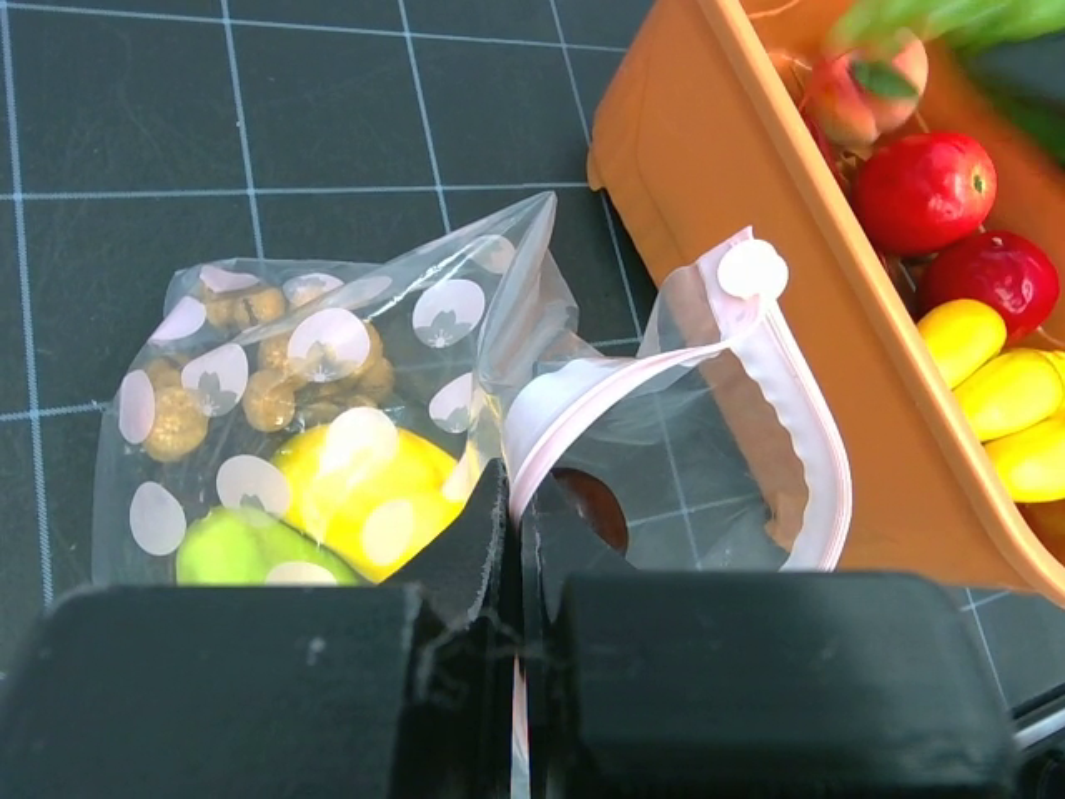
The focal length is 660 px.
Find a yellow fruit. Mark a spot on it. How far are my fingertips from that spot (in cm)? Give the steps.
Where the fingertips would meet: at (519, 483), depth ≈ 14.9 cm
Yellow fruit: at (962, 332), depth ≈ 32.3 cm
Forward = object depth − fingertip depth = 32.3 − 14.9 = 17.4 cm
Right of the fingertips ≈ 21.7 cm
Down from the fingertips ≈ -5.4 cm
Total distance = √(forward² + right² + down²) = √(17.4² + 21.7² + (-5.4)²) = 28.3 cm
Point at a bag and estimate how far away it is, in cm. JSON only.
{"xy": [312, 415], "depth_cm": 30.0}
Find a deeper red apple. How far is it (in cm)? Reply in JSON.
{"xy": [995, 267], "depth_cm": 39.8}
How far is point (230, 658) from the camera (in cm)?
3.2
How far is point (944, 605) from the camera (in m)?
0.03
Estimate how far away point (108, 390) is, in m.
0.30
